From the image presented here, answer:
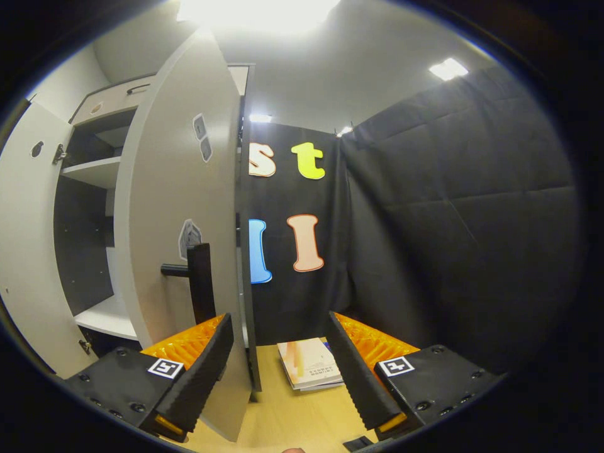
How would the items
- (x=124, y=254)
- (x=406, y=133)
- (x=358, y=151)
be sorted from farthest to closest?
(x=358, y=151) → (x=406, y=133) → (x=124, y=254)

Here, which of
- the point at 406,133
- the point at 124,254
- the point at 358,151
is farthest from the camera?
the point at 358,151

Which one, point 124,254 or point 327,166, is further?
point 327,166

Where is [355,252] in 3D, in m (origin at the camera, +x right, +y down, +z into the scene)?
(0.287, 0.154, 1.028)

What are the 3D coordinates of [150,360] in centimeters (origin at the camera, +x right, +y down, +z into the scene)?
(-6.9, 7.3, 5.2)

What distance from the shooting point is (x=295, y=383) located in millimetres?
414

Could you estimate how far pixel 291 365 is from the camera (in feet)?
1.686

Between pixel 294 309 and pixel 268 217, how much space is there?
1.780 ft

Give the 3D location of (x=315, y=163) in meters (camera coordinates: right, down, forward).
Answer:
(0.085, -0.408, 1.105)

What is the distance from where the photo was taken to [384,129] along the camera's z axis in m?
0.844

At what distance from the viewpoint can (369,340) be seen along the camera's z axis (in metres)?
0.100

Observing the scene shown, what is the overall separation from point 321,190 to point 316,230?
0.259 metres

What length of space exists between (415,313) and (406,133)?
902mm

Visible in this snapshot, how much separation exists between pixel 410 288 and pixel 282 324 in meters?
0.650

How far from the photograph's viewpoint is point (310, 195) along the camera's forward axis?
1.054m

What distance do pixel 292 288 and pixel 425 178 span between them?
2.736 ft

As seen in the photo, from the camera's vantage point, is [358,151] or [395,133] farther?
[358,151]

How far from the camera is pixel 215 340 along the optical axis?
9.8cm

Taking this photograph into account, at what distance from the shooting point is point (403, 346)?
0.288ft

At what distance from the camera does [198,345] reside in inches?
3.45

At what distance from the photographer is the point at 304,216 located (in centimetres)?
101.7

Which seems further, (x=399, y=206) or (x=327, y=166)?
(x=327, y=166)

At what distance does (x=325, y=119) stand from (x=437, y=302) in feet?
4.619
